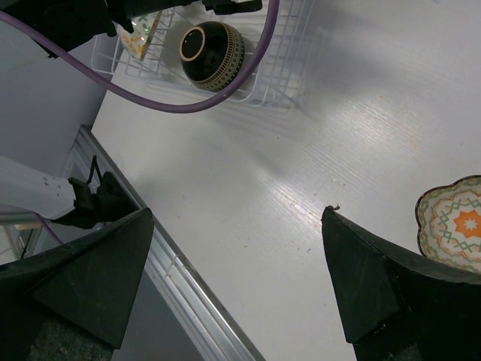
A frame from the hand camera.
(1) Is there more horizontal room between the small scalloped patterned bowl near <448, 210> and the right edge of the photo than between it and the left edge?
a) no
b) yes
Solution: a
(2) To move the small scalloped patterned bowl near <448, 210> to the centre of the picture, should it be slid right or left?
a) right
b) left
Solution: b
